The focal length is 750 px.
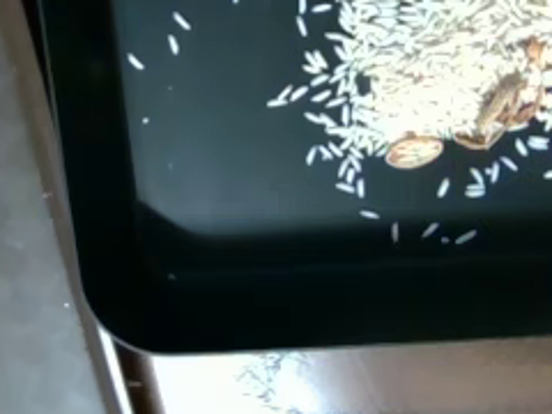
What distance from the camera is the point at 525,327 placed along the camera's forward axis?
22.3 centimetres

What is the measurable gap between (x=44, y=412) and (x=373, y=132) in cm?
15.7

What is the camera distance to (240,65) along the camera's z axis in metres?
0.238

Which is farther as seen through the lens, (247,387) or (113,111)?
(247,387)

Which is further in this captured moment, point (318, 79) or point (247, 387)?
point (247, 387)

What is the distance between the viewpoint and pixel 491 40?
23.2cm

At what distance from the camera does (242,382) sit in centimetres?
27.3

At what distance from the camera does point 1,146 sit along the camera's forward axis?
0.248m

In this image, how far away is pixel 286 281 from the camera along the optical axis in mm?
257

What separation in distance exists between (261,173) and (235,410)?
90 millimetres

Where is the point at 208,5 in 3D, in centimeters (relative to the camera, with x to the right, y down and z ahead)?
(-2.2, -6.4, 23.3)

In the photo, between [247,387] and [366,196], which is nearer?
[366,196]

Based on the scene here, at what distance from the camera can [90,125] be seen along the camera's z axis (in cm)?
23.2

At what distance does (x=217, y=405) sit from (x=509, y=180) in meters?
0.130

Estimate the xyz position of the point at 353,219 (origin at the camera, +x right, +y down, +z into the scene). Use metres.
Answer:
(0.025, 0.004, 0.252)

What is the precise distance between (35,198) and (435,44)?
14.2cm

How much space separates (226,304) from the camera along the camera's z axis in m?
0.250

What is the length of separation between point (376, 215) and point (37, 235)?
116 millimetres

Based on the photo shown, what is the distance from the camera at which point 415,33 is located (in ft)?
0.761

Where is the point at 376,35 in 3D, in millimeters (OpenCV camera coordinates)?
(31, -54, 233)

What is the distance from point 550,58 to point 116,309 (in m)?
0.156
